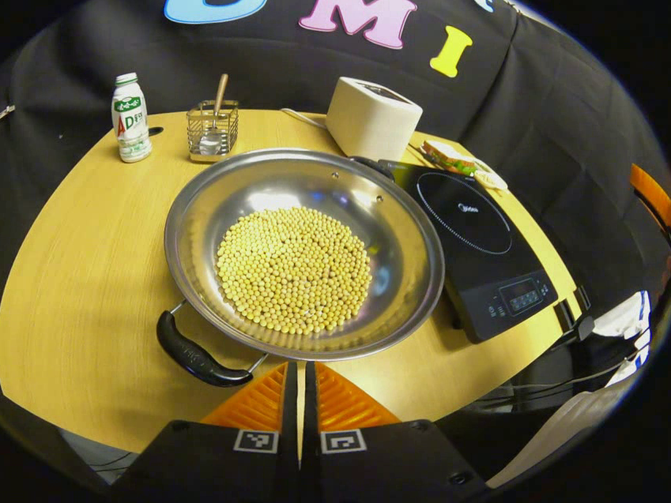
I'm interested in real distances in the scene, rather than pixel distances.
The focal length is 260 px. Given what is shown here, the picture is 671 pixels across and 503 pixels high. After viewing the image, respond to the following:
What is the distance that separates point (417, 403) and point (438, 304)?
143mm

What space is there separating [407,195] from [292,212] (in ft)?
0.47

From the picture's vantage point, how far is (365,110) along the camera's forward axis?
1.297 feet

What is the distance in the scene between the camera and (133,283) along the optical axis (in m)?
0.21

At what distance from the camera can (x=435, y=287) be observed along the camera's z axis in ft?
0.75

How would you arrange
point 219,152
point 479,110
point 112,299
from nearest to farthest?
point 112,299
point 219,152
point 479,110

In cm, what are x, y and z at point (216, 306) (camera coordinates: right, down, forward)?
(-10.3, 5.6, 20.3)

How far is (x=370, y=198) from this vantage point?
1.038 ft

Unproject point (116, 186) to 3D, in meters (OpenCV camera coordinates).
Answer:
(-0.345, -0.120, 0.284)

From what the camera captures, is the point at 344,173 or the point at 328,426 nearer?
the point at 328,426

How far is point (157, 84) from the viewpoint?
43.1 cm

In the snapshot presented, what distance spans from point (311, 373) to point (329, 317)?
11.8cm

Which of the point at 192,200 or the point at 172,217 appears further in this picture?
the point at 192,200

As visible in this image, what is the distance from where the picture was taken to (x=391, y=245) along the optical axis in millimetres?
295

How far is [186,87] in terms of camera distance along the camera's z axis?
1.617ft

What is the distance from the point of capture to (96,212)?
24.3 centimetres

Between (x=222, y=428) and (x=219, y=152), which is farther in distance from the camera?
(x=219, y=152)

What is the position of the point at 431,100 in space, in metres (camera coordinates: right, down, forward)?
(0.407, -0.680, 0.805)

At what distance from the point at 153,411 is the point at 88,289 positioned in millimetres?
169

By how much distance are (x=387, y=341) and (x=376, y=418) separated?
10.2 centimetres

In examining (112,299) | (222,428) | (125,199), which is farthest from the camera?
(125,199)

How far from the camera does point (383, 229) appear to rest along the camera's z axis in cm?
30.7

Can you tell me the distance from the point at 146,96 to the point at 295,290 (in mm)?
757
